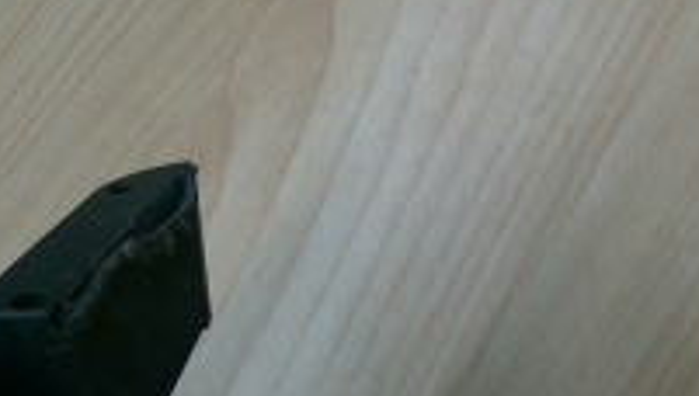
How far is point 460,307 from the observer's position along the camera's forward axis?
135mm

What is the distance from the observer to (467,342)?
132 millimetres

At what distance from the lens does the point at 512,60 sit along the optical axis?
0.15m

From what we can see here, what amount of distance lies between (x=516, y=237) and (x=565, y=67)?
1.47 inches

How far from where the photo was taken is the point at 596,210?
134mm

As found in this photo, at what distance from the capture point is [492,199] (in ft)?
0.47

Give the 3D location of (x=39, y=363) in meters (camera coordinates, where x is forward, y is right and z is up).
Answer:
(0.070, -0.028, -0.015)

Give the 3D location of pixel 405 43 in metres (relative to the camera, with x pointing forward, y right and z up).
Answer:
(0.164, 0.012, 0.033)

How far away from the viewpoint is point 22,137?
189mm

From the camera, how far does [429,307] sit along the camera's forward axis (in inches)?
5.41

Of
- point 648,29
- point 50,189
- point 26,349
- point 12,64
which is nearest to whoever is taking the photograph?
point 26,349

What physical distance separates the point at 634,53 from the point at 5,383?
123 mm

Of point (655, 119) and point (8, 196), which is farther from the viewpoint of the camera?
point (8, 196)

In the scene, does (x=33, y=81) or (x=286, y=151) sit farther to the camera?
(x=33, y=81)

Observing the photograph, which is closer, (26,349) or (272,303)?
(26,349)

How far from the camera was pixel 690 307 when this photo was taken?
122 mm

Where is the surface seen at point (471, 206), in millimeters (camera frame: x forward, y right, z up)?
(143, 24, -2)

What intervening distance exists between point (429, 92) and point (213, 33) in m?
0.06

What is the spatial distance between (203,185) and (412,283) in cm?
5.3

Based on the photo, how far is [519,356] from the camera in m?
0.13

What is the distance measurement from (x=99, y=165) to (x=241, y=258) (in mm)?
46

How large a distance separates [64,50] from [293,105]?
2.71 inches

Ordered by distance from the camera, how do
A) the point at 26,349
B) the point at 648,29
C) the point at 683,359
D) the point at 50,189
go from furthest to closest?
the point at 50,189 → the point at 648,29 → the point at 683,359 → the point at 26,349
